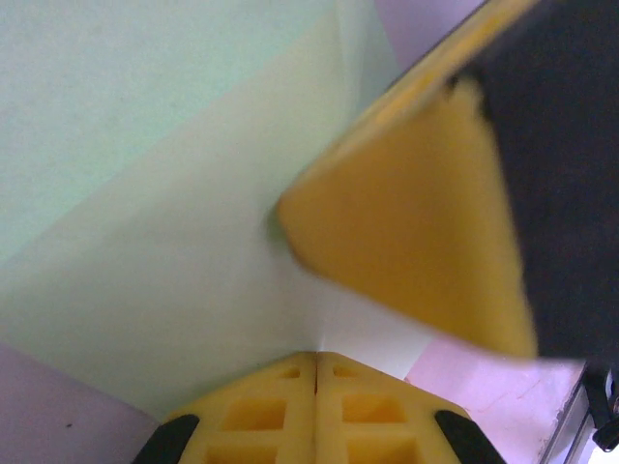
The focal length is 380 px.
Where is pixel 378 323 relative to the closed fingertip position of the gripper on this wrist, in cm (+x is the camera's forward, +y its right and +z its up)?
(1.4, 1.8, 0.9)

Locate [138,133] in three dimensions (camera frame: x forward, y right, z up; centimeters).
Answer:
(6.6, -3.0, 1.7)

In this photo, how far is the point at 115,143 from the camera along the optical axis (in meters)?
0.06

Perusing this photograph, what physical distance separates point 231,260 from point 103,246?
0.079 feet

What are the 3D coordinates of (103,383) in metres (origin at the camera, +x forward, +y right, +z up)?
(0.067, -0.037, -0.027)

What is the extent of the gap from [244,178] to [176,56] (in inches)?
1.00

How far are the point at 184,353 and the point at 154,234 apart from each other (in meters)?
0.03

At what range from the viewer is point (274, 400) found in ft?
0.23

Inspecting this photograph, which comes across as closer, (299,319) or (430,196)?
(430,196)

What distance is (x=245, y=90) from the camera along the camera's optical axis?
77 mm

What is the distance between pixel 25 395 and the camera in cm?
6.0

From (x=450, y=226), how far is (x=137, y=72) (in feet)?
0.19

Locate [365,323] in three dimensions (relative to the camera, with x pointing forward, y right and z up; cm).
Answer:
(10.4, 1.5, -2.5)

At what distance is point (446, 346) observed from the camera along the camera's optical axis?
0.13 metres

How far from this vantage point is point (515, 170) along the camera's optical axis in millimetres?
36

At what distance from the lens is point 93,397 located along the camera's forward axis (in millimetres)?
66

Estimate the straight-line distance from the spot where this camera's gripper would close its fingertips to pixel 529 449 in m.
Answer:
0.15

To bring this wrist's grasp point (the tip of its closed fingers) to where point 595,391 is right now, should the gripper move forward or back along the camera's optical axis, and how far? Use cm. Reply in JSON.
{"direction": "forward", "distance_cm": 12.5}

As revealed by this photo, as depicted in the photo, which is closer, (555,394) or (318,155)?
(318,155)

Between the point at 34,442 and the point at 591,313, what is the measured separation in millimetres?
82

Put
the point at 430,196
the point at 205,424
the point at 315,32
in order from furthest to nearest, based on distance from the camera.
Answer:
the point at 315,32 > the point at 205,424 > the point at 430,196

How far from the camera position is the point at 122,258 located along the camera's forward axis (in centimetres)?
6.7

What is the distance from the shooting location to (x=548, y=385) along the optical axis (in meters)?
0.18

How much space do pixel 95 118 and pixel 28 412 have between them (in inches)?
1.92

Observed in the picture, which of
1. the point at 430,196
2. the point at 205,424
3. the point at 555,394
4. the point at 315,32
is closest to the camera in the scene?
the point at 430,196

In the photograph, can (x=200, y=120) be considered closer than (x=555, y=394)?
Yes

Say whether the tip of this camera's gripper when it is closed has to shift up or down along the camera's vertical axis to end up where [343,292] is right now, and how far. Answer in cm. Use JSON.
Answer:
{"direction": "up", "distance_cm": 1.9}
